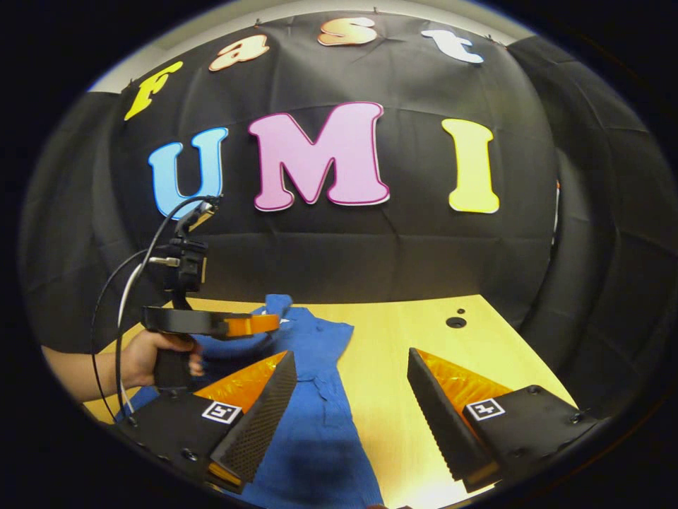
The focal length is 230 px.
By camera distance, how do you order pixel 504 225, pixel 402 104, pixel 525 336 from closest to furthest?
pixel 402 104 → pixel 504 225 → pixel 525 336

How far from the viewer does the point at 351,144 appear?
0.500 meters

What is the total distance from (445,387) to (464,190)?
0.582 meters

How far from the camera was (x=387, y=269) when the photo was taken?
610mm

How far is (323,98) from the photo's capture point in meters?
0.469

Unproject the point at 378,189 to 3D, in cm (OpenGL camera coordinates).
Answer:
(9.8, 18.4, -53.1)

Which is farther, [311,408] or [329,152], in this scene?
[329,152]

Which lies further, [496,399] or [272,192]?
[272,192]

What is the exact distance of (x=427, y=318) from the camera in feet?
1.700

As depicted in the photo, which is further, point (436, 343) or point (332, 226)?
point (332, 226)

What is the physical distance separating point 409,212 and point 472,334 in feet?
1.228

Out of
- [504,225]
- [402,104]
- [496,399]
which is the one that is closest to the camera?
[496,399]

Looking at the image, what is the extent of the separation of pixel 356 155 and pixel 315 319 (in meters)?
0.470

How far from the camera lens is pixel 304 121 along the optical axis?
1.609 feet

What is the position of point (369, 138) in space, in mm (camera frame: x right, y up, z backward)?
(72, 328, -492)

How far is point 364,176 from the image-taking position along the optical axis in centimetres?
52.4

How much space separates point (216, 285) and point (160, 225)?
319 millimetres

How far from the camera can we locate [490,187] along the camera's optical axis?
0.504 meters

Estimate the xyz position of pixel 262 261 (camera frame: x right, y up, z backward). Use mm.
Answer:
(-222, -21, -625)

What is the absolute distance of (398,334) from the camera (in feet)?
1.533

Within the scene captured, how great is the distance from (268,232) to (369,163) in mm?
333

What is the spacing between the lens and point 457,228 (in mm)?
550

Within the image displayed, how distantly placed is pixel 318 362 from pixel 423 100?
76.3 centimetres
